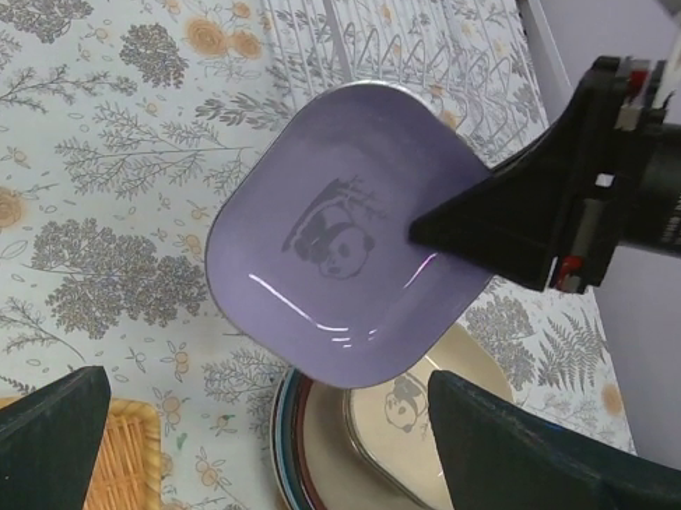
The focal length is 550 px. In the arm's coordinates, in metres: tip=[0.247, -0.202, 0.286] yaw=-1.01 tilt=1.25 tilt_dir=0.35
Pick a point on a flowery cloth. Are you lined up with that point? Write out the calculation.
Flowery cloth: pixel (48, 137)
Where the gripper would land if it went straight down: (68, 447)
Error right in the image ≈ -0.042 m
Error up in the image ≈ 0.223 m
Image right, in the arm's axes = (cos(yaw), sin(yaw)) = (cos(-1.01), sin(-1.01)) = (0.532, -0.847)
Image up, in the arm's axes = (-sin(yaw), cos(yaw)) = (0.847, 0.532)
Move = error right × image right + error up × image up = -0.042 × (0.532, -0.847) + 0.223 × (0.847, 0.532) = (0.167, 0.154) m
Goal = tip + move = (0.247, -0.202) + (0.167, 0.154) = (0.414, -0.048) m
Distance to move = √(0.167² + 0.154²) = 0.227 m
Lined up (within 0.02 m)? 0.227 ≥ 0.02, so no
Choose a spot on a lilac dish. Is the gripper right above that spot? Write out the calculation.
Lilac dish: pixel (318, 275)
Where the gripper would land if it went straight down: (68, 447)
Error right in the image ≈ 0.104 m
Error up in the image ≈ 0.094 m
Image right, in the arm's axes = (cos(yaw), sin(yaw)) = (cos(-1.01), sin(-1.01)) = (0.532, -0.847)
Image up, in the arm's axes = (-sin(yaw), cos(yaw)) = (0.847, 0.532)
Move = error right × image right + error up × image up = 0.104 × (0.532, -0.847) + 0.094 × (0.847, 0.532) = (0.135, -0.038) m
Goal = tip + move = (0.247, -0.202) + (0.135, -0.038) = (0.382, -0.240) m
Distance to move = √(0.135² + (-0.038)²) = 0.140 m
Lined up (within 0.02 m)? 0.140 ≥ 0.02, so no
